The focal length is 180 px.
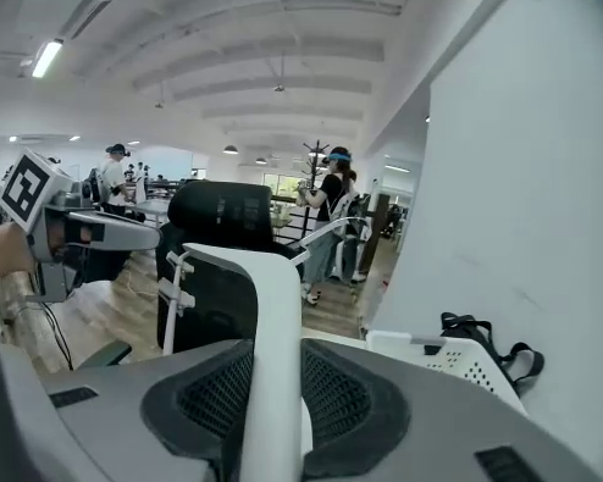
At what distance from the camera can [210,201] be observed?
49.8 cm

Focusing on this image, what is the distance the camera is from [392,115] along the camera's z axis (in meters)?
1.88

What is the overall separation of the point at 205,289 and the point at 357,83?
4.80 metres

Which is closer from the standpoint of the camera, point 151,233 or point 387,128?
point 151,233

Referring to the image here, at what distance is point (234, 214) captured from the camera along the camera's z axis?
48.4 centimetres

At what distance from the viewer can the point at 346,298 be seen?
2.23 meters

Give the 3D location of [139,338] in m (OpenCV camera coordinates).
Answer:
(-1.221, 0.751, 0.998)

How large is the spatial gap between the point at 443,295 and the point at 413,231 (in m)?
0.59

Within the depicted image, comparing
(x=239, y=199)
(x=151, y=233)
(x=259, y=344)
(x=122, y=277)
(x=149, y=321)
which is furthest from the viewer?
(x=122, y=277)

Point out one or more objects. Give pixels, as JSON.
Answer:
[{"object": "basket", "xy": [460, 358]}, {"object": "hanger", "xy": [272, 311]}]

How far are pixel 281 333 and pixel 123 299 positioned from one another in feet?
7.17

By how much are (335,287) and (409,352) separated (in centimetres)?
223.6

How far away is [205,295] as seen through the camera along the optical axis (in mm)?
528

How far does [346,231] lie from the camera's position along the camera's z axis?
5.680ft

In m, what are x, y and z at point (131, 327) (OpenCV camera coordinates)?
(-1.375, 0.710, 1.055)

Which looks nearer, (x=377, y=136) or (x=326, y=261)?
(x=326, y=261)

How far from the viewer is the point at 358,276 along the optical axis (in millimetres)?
2650

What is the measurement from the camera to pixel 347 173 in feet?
5.43
